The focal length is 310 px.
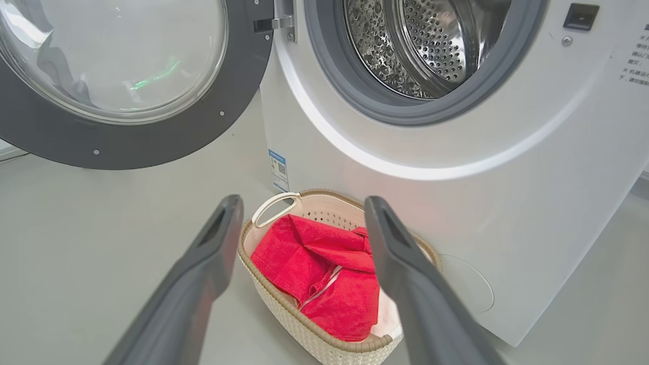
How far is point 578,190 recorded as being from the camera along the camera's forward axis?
1.131 ft

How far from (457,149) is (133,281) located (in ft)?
2.061

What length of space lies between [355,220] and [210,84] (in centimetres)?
33.6

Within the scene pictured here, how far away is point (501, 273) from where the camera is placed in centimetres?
45.1

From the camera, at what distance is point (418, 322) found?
7.4cm

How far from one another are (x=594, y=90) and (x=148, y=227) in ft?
2.668

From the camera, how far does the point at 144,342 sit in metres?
0.056

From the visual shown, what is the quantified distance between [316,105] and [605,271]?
0.659m

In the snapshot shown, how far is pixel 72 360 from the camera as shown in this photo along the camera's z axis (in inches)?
17.53

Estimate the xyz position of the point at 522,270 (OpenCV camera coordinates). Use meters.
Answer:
(0.259, 0.116, 0.427)

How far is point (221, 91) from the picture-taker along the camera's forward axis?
505 mm

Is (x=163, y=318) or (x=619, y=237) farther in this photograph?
(x=619, y=237)

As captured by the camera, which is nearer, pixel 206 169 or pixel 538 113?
pixel 538 113

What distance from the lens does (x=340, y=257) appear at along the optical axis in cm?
52.1

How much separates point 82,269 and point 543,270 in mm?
816

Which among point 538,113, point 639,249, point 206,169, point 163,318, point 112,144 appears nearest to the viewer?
point 163,318

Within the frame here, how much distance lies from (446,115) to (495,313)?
0.311 m

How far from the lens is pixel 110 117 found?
412 mm

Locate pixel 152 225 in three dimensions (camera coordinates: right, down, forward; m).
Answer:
(-0.422, 0.105, 0.723)

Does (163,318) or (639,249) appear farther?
(639,249)

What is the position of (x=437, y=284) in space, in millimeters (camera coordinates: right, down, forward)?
(29, 26, 81)

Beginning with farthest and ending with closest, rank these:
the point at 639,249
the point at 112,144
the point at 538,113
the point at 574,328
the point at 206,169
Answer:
the point at 206,169 → the point at 639,249 → the point at 574,328 → the point at 112,144 → the point at 538,113

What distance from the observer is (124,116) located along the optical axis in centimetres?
42.2
